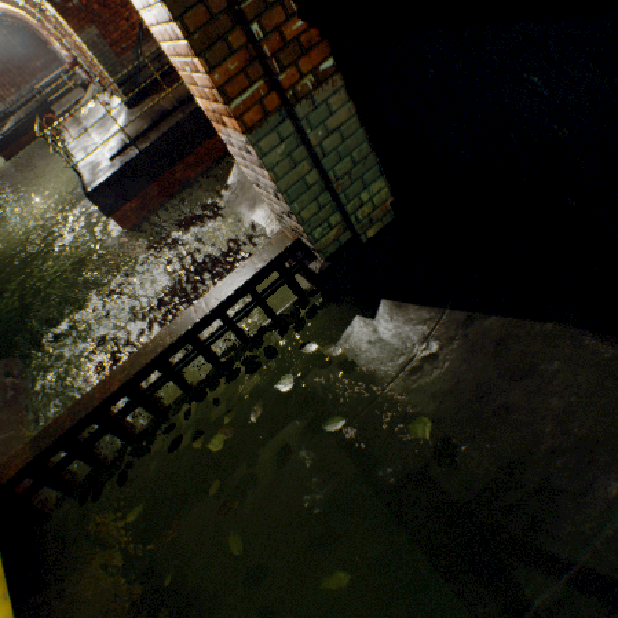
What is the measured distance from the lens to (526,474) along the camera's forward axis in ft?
7.18

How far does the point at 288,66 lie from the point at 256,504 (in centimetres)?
269

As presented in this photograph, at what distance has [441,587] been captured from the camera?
222 centimetres

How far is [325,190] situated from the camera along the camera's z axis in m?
3.03

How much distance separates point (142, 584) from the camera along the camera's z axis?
2947mm

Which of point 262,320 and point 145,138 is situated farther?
point 145,138

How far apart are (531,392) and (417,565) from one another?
1.06 metres

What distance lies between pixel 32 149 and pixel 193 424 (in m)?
32.7

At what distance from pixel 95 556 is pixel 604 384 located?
3.34 metres

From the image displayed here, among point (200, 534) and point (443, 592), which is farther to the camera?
point (200, 534)

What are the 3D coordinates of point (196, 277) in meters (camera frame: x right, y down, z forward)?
(-1.48, -0.43, 5.66)

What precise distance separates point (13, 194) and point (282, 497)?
44.5 metres

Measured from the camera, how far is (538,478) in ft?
7.06

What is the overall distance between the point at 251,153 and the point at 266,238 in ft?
6.06

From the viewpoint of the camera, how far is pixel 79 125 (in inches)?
611

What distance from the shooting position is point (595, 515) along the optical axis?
197 cm

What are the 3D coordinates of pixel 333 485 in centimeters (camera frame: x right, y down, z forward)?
(15, 109, 279)

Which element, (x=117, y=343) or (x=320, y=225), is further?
(x=117, y=343)

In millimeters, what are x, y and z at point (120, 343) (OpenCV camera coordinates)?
(-2368, 417, 5412)

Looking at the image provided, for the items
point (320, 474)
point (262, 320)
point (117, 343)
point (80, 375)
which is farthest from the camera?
point (117, 343)

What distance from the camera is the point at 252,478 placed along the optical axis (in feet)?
10.1

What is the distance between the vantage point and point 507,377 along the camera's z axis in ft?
7.93

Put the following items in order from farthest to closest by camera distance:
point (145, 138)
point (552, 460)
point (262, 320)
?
point (145, 138), point (262, 320), point (552, 460)
